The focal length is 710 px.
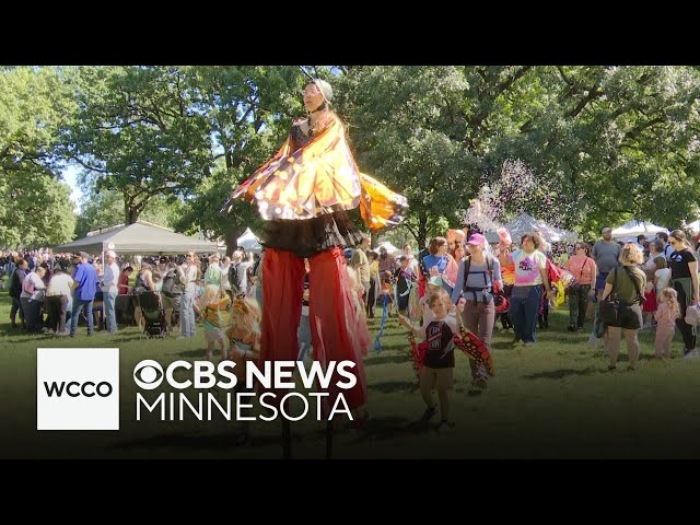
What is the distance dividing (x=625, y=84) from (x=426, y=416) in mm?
14540

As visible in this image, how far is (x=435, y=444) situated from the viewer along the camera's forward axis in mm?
4504

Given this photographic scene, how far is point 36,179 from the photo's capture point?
84.2 feet

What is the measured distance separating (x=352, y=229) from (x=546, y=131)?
14.1 m

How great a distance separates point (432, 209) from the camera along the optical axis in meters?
16.1

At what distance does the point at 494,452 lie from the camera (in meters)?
4.30

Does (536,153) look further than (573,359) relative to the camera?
Yes

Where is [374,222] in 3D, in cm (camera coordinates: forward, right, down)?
(418, 14, -23)

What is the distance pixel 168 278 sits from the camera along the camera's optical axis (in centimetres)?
1182

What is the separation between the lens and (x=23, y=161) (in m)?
24.5

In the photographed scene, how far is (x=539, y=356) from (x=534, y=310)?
0.74 meters

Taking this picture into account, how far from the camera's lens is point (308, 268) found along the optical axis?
3.97 metres

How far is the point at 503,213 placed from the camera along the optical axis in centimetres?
1691

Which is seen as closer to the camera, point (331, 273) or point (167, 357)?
point (331, 273)

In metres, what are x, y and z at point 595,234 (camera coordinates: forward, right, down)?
(24.14, 8.31, -0.94)

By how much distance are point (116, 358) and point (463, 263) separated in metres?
3.66

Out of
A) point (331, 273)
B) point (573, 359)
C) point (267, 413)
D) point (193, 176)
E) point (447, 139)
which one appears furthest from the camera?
point (193, 176)

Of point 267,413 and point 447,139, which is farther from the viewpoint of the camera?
point 447,139

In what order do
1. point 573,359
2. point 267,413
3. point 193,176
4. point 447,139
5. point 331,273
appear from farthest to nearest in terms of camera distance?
point 193,176 > point 447,139 > point 573,359 > point 267,413 > point 331,273

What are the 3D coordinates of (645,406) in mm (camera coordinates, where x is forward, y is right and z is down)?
(5676, 2355, 1145)

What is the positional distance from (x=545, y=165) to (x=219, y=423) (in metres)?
13.3

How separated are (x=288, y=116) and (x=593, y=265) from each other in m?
10.1

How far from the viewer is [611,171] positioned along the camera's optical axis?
18000 mm
